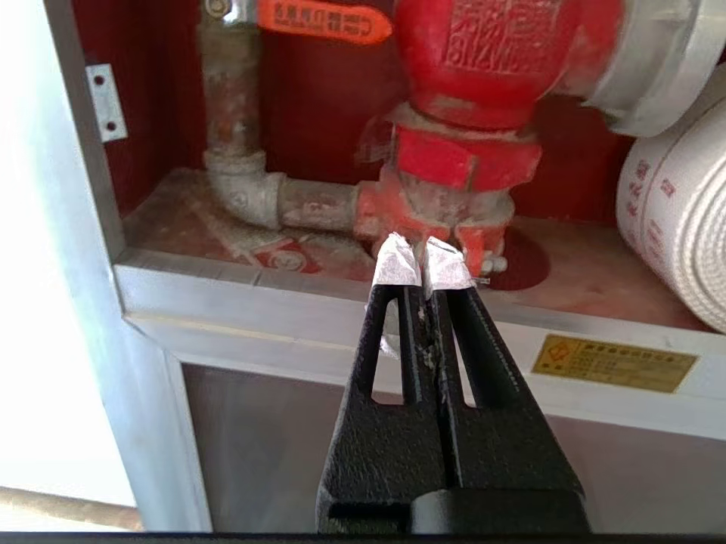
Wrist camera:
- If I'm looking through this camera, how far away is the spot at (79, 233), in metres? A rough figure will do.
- 0.28 metres from the camera.
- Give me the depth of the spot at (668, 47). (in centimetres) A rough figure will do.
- Approximately 24 centimetres.
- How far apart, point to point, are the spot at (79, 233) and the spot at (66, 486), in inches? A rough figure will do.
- Just about 34 inches.
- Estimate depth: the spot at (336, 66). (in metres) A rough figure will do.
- Its depth is about 0.37 metres.
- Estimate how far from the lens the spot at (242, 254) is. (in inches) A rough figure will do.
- Estimated at 13 inches.
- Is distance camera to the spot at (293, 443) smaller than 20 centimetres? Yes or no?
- no
